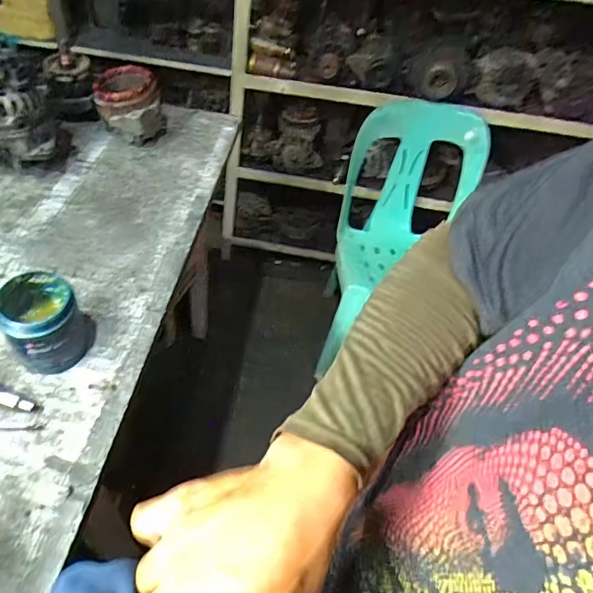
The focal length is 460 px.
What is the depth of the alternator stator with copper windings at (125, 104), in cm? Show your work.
Opposite edges: (130, 64), (130, 143)
True size ≈ 15.6 cm
Size in the image = 143 − 64 = 79 px
Depth = focal length × true size / size in the image = 460 × 15.6 / 79 = 90.8 cm
